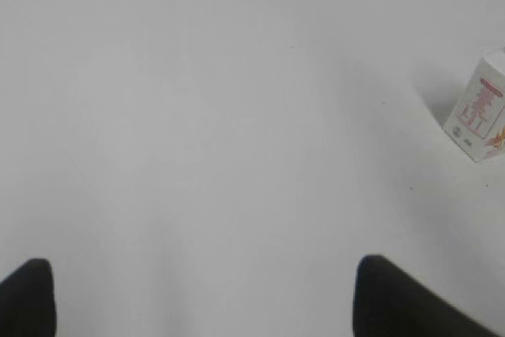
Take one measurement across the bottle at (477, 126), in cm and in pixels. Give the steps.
Real size: about 8.3 cm
Edges: (477, 65), (477, 161)
Apparent size = 161 - 65 = 96 px
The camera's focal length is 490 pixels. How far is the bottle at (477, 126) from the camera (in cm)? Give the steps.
Depth = focal length * real size / apparent size = 490 * 8.3 / 96 = 42.4 cm
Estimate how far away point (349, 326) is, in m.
0.33
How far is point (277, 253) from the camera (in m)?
0.37
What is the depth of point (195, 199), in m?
0.40
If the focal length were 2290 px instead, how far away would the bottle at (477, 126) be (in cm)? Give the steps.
Depth = focal length * real size / apparent size = 2290 * 8.3 / 96 = 198.0 cm
